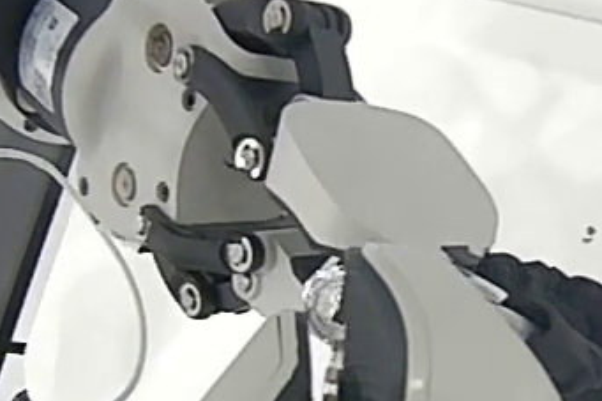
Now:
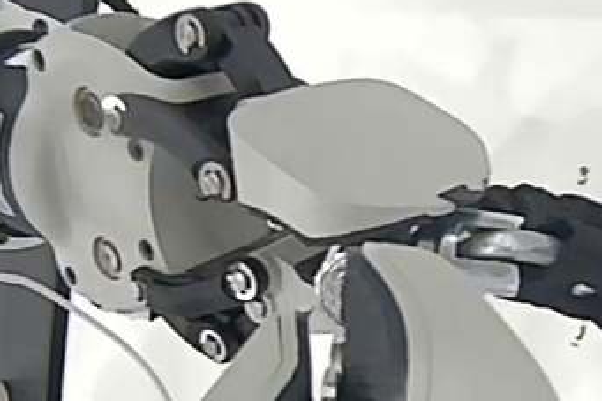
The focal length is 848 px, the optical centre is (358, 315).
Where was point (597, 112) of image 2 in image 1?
out of view
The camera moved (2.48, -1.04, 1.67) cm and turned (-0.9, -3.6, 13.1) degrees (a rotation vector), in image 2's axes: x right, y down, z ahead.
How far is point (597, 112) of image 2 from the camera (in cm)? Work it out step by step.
Match in image 1: out of view, so can't triangulate
Depth: about 42.7 cm
